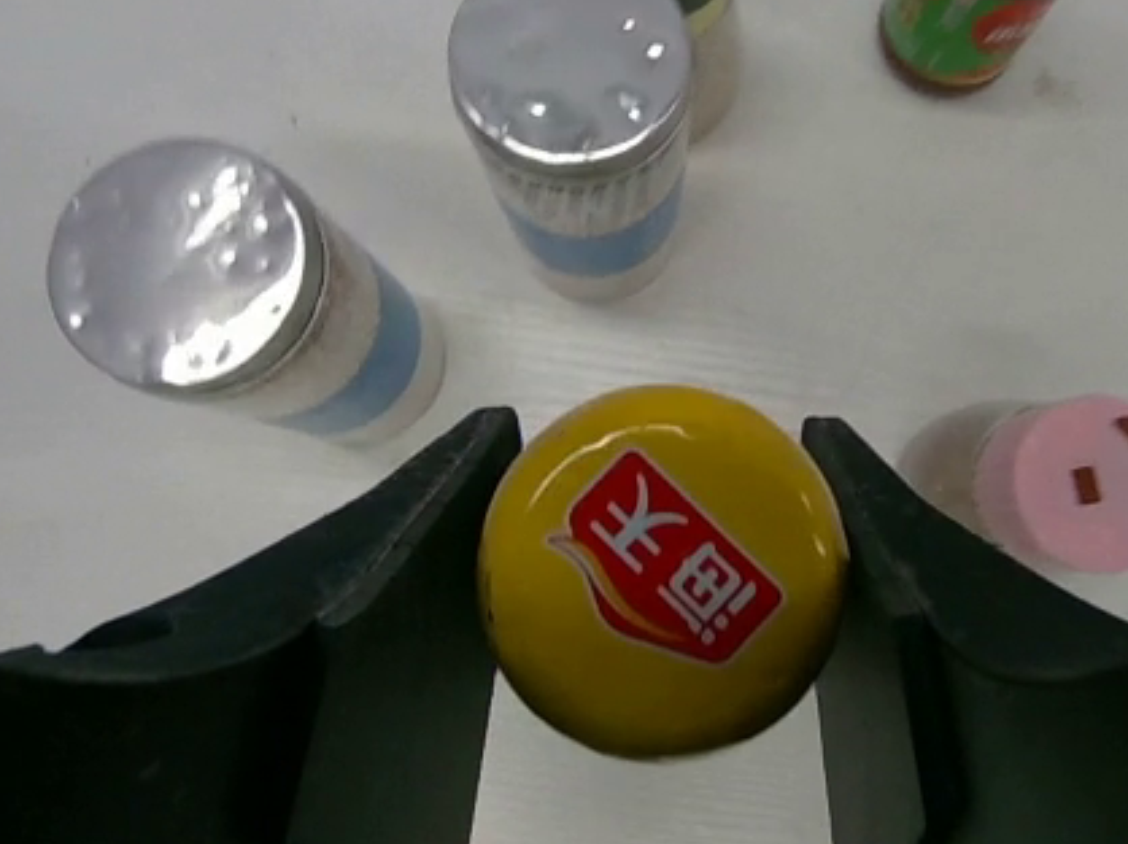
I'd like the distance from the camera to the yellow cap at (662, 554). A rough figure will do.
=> 4 inches.
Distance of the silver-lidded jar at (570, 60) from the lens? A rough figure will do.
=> 10 inches.
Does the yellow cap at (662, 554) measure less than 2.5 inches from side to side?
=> Yes.
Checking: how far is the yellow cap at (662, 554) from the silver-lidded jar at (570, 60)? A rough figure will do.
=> 7 inches.
